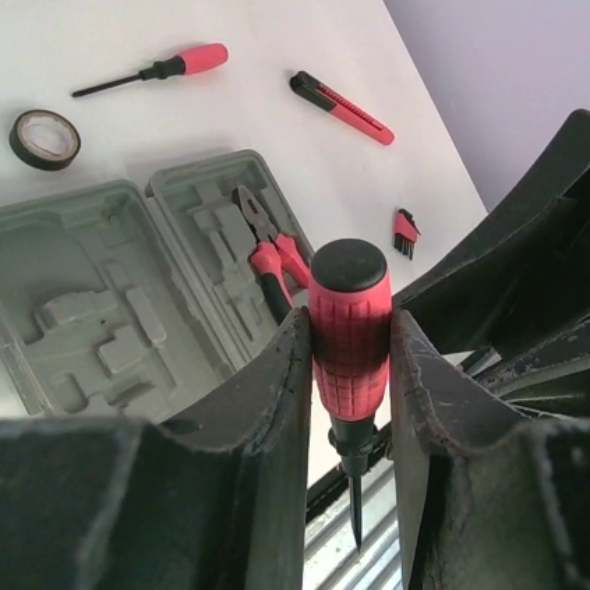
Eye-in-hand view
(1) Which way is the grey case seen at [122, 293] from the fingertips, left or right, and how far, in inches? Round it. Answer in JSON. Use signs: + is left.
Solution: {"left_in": 6}
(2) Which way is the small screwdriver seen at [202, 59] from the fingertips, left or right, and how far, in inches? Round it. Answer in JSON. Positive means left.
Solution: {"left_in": 5}
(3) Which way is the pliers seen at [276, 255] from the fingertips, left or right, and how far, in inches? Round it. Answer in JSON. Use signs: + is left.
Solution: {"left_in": 3}
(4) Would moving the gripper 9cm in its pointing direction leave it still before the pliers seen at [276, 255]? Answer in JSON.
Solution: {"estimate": true}
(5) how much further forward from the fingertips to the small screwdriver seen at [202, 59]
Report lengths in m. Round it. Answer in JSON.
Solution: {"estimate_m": 0.37}
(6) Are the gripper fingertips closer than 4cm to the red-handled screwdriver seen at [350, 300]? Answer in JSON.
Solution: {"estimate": true}
